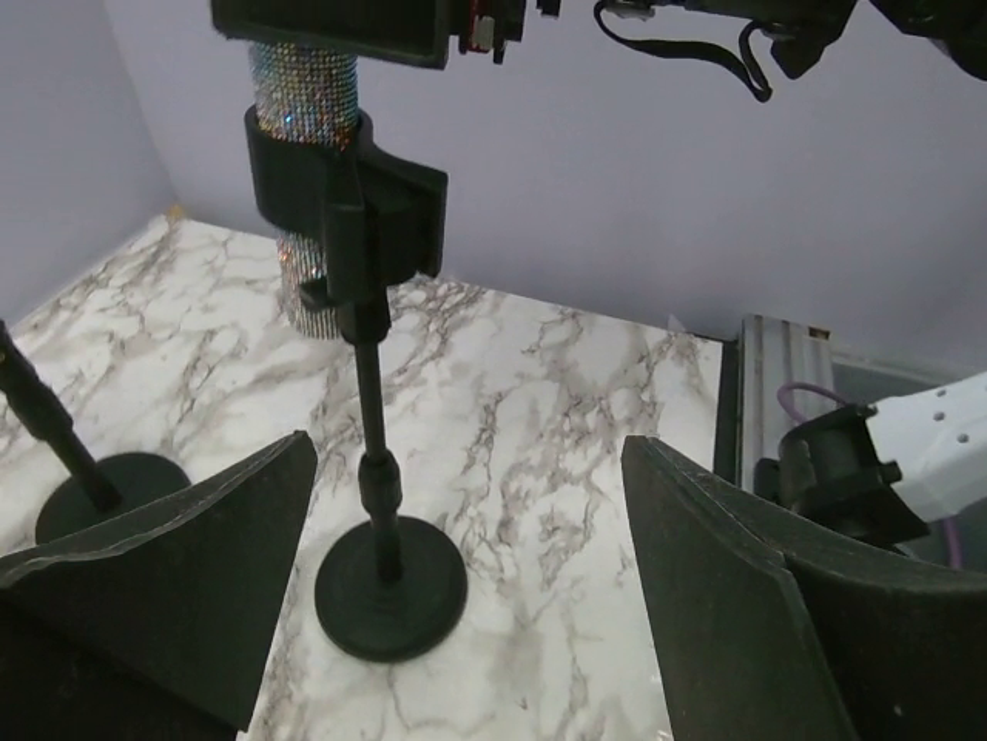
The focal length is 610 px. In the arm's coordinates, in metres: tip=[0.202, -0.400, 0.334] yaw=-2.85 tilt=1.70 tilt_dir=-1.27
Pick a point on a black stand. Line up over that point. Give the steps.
Black stand: pixel (117, 485)
Spot straight below the gripper: below the picture
Offset right in the picture ≈ -0.282 m
Offset up in the picture ≈ 0.193 m
Picture right, in the arm's axes = (cos(yaw), sin(yaw)) = (cos(-2.85), sin(-2.85)) = (-0.958, -0.287)
Picture up, in the arm's axes = (-sin(yaw), cos(yaw)) = (0.287, -0.958)
Move = offset right × picture right + offset up × picture up = -0.282 × (-0.958, -0.287) + 0.193 × (0.287, -0.958) = (0.326, -0.104) m
Target = tip + move = (0.202, -0.400) + (0.326, -0.104) = (0.528, -0.504) m
Length of the move = √(0.326² + (-0.104)²) = 0.342 m
Lined up to begin with (within 0.02 m)? 0.342 ≥ 0.02, so no
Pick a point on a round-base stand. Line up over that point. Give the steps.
Round-base stand: pixel (381, 621)
Spot straight below the gripper: below the picture
Offset right in the picture ≈ -0.061 m
Offset up in the picture ≈ 0.095 m
Picture right, in the arm's axes = (cos(yaw), sin(yaw)) = (cos(-2.85), sin(-2.85)) = (-0.958, -0.287)
Picture up, in the arm's axes = (-sin(yaw), cos(yaw)) = (0.287, -0.958)
Move = offset right × picture right + offset up × picture up = -0.061 × (-0.958, -0.287) + 0.095 × (0.287, -0.958) = (0.086, -0.074) m
Target = tip + move = (0.202, -0.400) + (0.086, -0.074) = (0.288, -0.474) m
Length of the move = √(0.086² + (-0.074)²) = 0.113 m
Lined up to begin with (within 0.02 m)? 0.113 ≥ 0.02, so no
